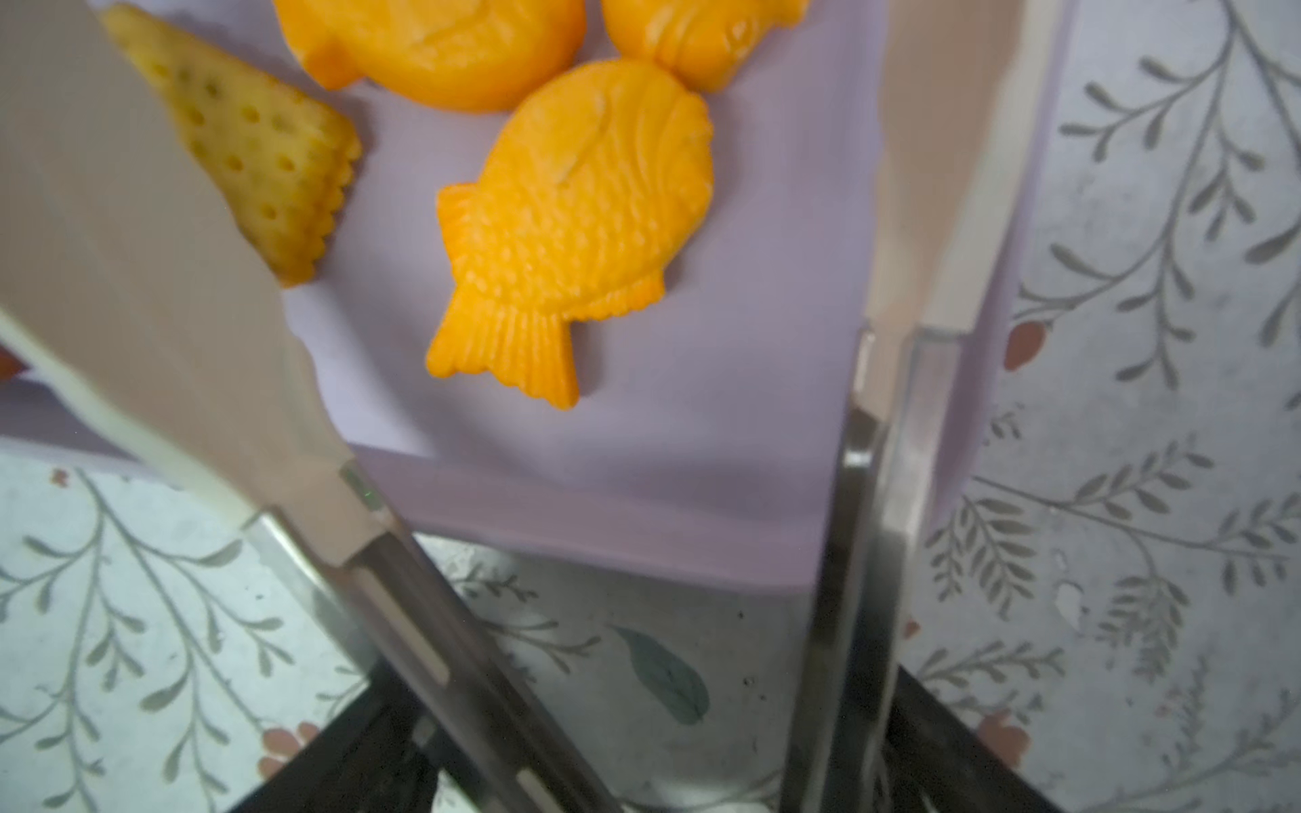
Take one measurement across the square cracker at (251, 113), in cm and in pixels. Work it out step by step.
True span ≈ 2.2 cm
Edge pixels: (190, 155), (292, 86)
Span in the image = sqrt((292 - 190)^2 + (155 - 86)^2) = 123 px
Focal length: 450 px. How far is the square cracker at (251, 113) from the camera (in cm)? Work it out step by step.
Distance from the camera = focal length * true span / span in the image = 450 * 2.2 / 123 = 8.0 cm
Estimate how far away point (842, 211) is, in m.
0.09
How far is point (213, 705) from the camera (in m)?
0.10
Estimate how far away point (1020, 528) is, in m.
0.10
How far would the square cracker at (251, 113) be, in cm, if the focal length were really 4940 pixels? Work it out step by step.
Distance from the camera = focal length * true span / span in the image = 4940 * 2.2 / 123 = 88.4 cm
